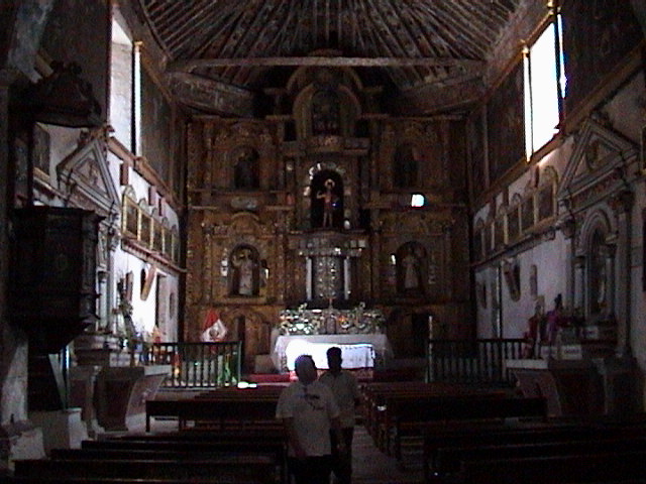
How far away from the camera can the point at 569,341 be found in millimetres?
15570

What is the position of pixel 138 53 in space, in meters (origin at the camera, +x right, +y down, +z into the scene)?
(-4.45, -4.55, 21.33)

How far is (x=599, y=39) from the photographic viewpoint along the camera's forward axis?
52.1 feet

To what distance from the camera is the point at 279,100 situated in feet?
92.3

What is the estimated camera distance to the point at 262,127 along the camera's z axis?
27.9 m

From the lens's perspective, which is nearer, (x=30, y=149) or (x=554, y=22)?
(x=30, y=149)

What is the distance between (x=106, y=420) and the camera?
47.9ft

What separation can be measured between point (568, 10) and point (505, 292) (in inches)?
322

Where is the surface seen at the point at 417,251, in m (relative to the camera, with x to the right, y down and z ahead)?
(2.95, 0.30, 27.58)

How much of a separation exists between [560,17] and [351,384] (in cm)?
1231

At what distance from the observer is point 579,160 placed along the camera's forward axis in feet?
55.5

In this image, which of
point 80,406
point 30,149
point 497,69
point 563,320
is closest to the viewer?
point 30,149

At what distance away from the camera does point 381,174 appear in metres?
27.7

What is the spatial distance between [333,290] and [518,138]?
25.6 ft

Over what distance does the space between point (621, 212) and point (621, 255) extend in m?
0.73

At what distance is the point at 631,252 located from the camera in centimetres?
1443

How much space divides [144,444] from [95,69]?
11312 mm

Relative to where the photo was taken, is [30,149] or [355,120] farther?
[355,120]

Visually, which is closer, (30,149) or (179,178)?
(30,149)

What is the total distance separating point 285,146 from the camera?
2728 centimetres

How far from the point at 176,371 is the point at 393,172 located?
34.7 ft

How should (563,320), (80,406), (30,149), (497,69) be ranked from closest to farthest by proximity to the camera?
1. (30,149)
2. (80,406)
3. (563,320)
4. (497,69)

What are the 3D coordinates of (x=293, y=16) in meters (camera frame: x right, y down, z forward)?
(-0.88, -6.67, 26.12)
